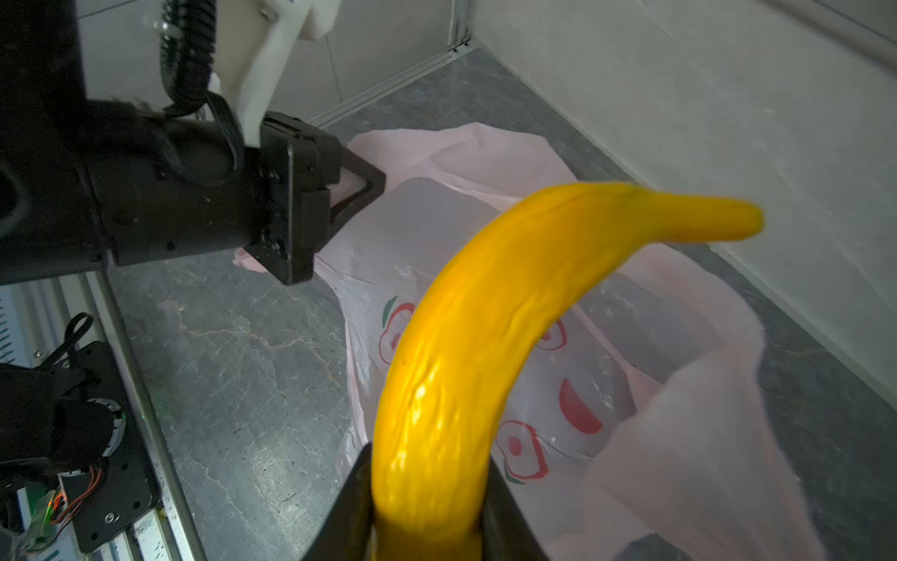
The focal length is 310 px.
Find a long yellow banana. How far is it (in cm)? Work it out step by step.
Pixel: (558, 242)
Edges: (375, 514), (652, 191)
Size in the image = √((652 − 375)² + (514 − 191)²) = 426 px
Real size ≈ 9.8 cm
Distance = focal length × real size ÷ size in the image = 310 × 9.8 ÷ 426 = 7.1 cm
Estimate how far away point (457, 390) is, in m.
0.068
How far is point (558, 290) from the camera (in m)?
0.070
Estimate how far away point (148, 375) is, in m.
0.376
